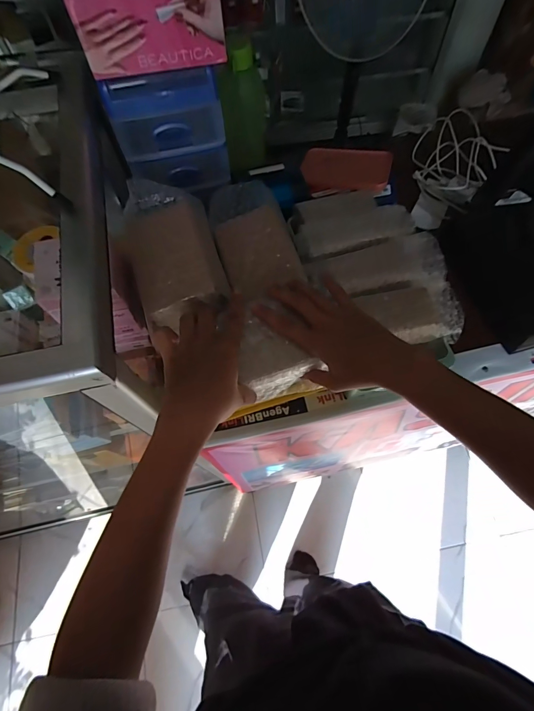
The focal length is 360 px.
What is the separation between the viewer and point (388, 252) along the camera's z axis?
466mm

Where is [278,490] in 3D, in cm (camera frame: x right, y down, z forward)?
(4.3, 46.9, 122.2)

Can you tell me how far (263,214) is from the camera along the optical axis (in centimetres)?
46.2

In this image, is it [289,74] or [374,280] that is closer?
[374,280]

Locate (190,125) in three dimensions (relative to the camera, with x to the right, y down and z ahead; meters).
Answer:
(-0.093, -0.279, 0.463)

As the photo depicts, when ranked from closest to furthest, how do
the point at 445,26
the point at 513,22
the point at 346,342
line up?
the point at 346,342, the point at 445,26, the point at 513,22

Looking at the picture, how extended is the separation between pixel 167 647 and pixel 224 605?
0.600m

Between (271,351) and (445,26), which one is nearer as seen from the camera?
(271,351)

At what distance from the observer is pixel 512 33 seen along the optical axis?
1697 mm

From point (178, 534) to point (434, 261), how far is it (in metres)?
1.122

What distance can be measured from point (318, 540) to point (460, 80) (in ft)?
6.907

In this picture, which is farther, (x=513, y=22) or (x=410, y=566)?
(x=513, y=22)

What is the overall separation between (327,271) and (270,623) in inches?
18.20

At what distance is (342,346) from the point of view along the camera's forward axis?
366mm

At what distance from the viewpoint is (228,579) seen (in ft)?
3.393

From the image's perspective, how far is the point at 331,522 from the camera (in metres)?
1.174

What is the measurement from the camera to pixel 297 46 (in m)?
1.523

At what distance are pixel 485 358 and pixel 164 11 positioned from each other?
56.7 cm

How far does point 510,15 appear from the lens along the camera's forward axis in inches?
66.23

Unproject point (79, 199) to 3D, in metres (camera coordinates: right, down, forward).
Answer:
(-0.174, -0.145, 0.353)

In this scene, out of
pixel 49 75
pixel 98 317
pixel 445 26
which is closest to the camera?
pixel 98 317

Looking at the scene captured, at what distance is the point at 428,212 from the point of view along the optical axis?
660mm

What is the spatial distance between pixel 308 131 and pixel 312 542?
5.831 feet
